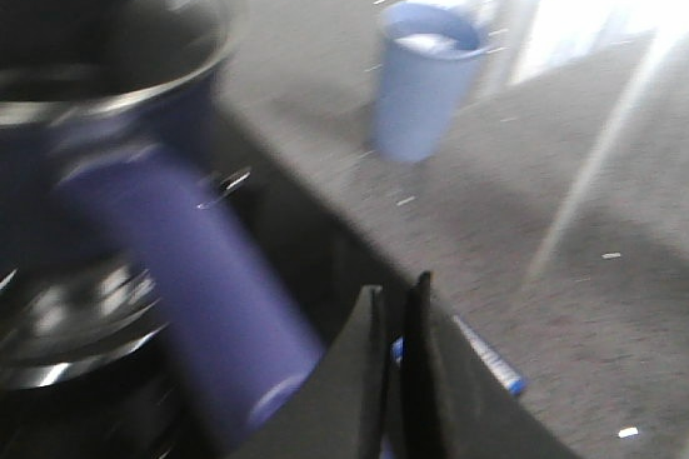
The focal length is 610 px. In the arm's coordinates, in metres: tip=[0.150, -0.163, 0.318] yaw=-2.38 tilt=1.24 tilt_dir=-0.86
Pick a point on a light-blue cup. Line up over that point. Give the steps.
Light-blue cup: pixel (423, 84)
Going straight down, the gripper lands: below the picture
Offset right in the picture ≈ 0.042 m
Offset up in the picture ≈ 0.307 m
Picture right, in the arm's axes = (cos(yaw), sin(yaw)) = (cos(-2.38), sin(-2.38)) = (-0.724, -0.690)
Picture up, in the arm's axes = (-sin(yaw), cos(yaw)) = (0.690, -0.724)
Move = offset right · picture right + offset up · picture up = 0.042 · (-0.724, -0.690) + 0.307 · (0.690, -0.724) = (0.181, -0.251) m
New position = tip + move = (0.150, -0.163) + (0.181, -0.251) = (0.331, -0.414) m
Distance to move = √(0.181² + (-0.251)²) = 0.309 m
Lined up already (within 0.02 m)? 0.309 ≥ 0.02, so no
